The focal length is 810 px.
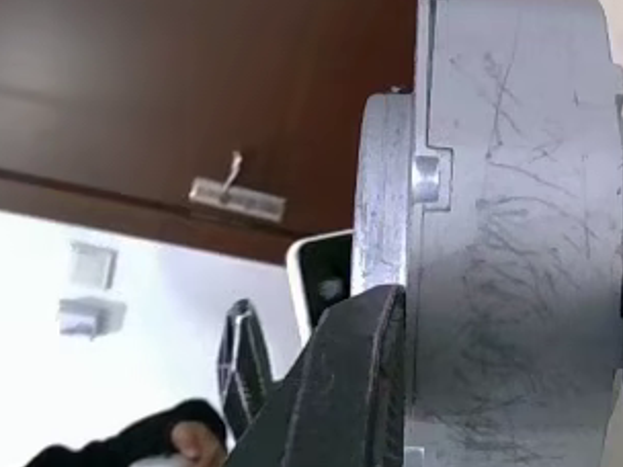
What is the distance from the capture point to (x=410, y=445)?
0.357ft

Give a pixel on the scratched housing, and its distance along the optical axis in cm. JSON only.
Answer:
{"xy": [517, 248], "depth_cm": 9.6}

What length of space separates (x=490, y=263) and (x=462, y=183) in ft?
0.034

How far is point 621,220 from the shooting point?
94 mm

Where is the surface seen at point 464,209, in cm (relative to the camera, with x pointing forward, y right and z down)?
(9.7, 1.9, -0.3)

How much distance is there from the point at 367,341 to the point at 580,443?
4.1 centimetres

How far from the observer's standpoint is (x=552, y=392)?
10.1 cm

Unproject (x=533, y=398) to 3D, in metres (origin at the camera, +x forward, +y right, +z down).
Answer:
(0.102, 0.029, 0.021)

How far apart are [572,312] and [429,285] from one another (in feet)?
0.059

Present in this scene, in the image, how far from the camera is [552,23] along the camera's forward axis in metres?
0.108

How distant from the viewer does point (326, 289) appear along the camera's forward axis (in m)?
0.299

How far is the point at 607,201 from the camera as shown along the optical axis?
9.5 cm

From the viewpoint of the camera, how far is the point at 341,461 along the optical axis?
67mm

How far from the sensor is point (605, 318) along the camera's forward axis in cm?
9.6
